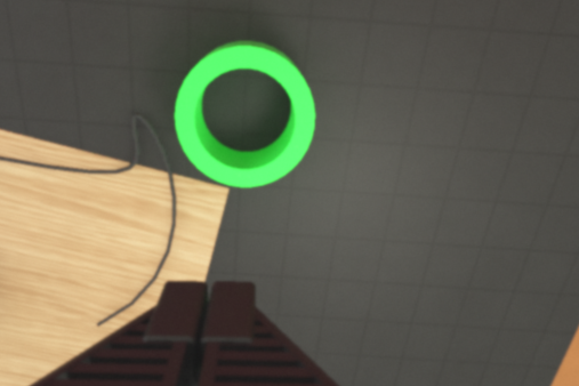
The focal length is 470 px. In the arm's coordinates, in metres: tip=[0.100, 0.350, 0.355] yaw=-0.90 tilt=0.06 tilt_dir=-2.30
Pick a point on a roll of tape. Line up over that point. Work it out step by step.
Roll of tape: at (230, 159)
Spot straight below the gripper: (246, 78)
Gap right in the image: about -0.013 m
Gap up in the image: about -0.060 m
Image right, in the arm's axes = (cos(yaw), sin(yaw)) = (cos(-0.90), sin(-0.90)) = (0.622, -0.783)
Image up, in the arm's axes = (-sin(yaw), cos(yaw)) = (0.783, 0.622)
Move = gap right * image right + gap up * image up = -0.013 * (0.622, -0.783) + (-0.060) * (0.783, 0.622) = (-0.055, -0.027) m
Target = tip + move = (0.100, 0.350) + (-0.055, -0.027) = (0.045, 0.323) m
Distance to move = sqrt((-0.055)^2 + (-0.027)^2) = 0.061 m
Lined up already (within 0.02 m)? 0.061 >= 0.02, so no
